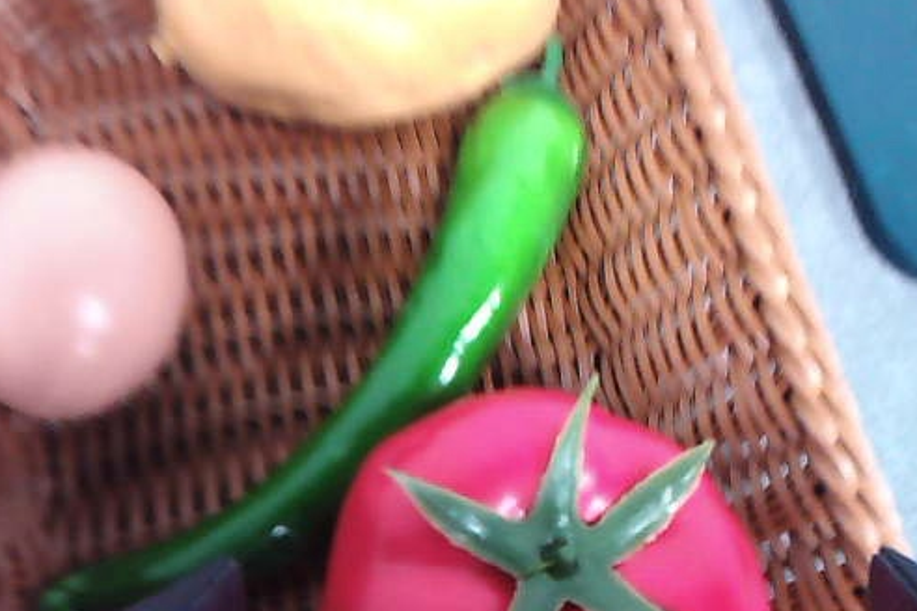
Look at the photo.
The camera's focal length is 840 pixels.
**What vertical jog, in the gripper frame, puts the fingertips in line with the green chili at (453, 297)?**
21 millimetres up

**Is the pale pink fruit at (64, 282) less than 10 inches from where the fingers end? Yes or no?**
Yes

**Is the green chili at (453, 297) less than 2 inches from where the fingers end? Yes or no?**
No

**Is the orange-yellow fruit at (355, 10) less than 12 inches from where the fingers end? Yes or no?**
Yes

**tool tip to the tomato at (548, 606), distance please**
About 9 millimetres

